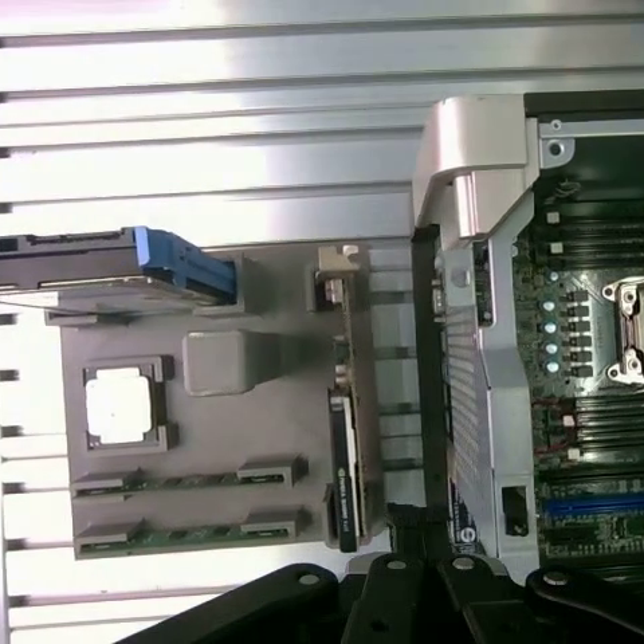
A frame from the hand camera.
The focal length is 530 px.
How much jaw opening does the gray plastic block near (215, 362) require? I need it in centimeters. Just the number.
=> 2.9
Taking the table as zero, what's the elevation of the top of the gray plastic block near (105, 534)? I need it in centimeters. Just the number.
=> 2.9
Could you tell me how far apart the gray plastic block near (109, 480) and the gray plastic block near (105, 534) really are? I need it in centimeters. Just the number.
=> 3.7
